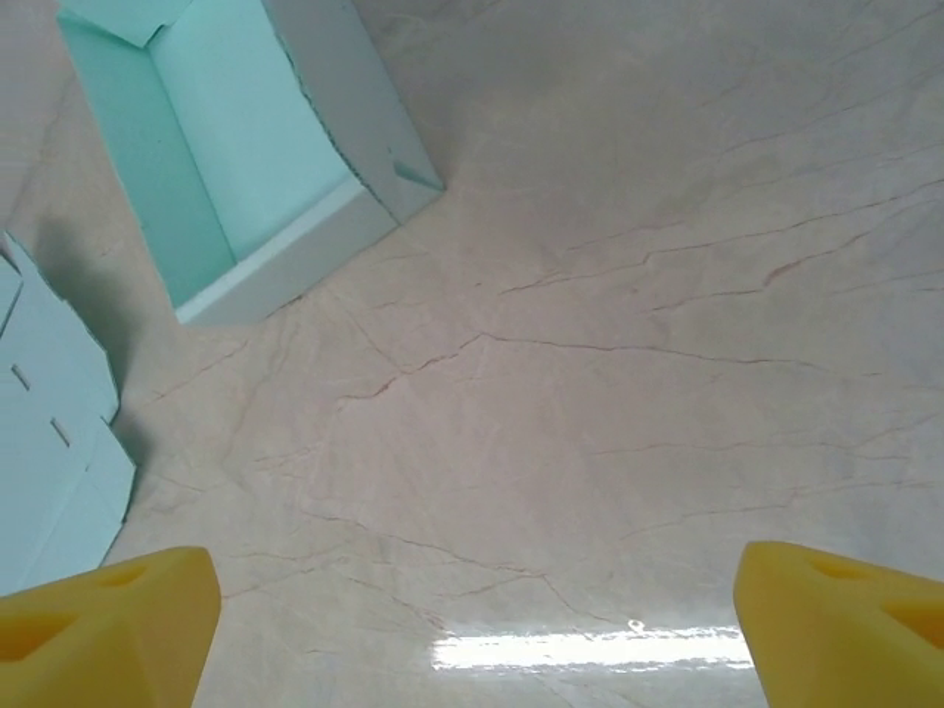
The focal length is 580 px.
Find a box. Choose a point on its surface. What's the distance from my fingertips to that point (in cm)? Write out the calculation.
Where the fingertips would meet: pixel (474, 574), depth: about 9.3 cm
Box: pixel (263, 143), depth: about 24.3 cm
Ahead = object depth - fingertip depth = 24.3 - 9.3 = 15.0 cm
Right of the fingertips: about -8.7 cm
Down from the fingertips: about -12.4 cm
Total distance = sqrt(ahead^2 + right^2 + down^2) = sqrt(15.0^2 + (-8.7)^2 + (-12.4)^2) = 21.3 cm
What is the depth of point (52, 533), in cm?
31.5
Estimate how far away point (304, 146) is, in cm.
23.4
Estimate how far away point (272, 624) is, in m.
0.254
